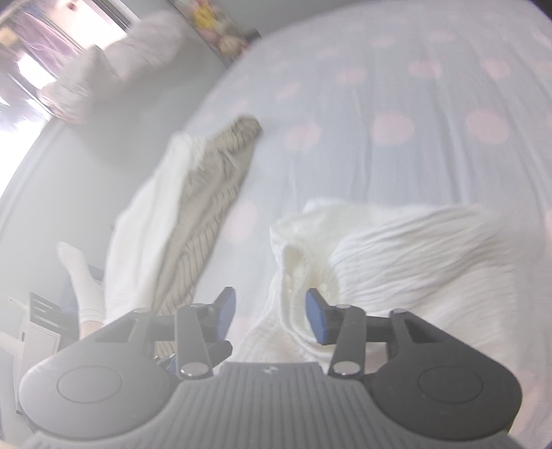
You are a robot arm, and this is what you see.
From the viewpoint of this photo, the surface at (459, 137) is 26.0 centimetres away.
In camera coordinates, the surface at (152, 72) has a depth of 128.9 centimetres.
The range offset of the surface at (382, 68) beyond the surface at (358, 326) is 33.2 centimetres.
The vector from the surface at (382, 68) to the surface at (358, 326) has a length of 52.5 centimetres.
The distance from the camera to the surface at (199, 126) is 71.9 centimetres.
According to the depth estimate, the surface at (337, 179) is 33.7 centimetres from the camera.
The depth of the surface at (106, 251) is 127.7 centimetres.
